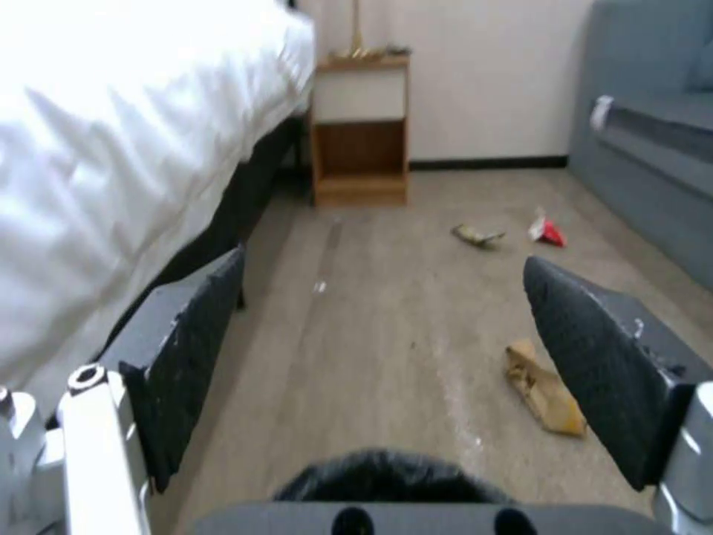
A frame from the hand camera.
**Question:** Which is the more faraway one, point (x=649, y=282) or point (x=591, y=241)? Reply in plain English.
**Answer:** Ranking point (x=649, y=282) and point (x=591, y=241) by depth, the farther comes out as point (x=591, y=241).

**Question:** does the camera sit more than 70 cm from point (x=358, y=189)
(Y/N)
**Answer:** Y

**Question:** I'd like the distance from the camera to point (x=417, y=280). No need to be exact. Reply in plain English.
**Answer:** Point (x=417, y=280) has a depth from the camera of 112 cm.

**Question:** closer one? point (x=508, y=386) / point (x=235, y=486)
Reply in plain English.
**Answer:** Point (x=508, y=386) and point (x=235, y=486) differ in depth, and the closer of them is point (x=235, y=486).

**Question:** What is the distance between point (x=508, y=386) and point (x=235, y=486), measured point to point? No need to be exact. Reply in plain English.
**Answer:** Measured point to point, point (x=508, y=386) and point (x=235, y=486) are 57 cm apart.

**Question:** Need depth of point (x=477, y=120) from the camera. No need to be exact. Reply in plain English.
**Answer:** Point (x=477, y=120) appears at a camera distance of 180 cm.

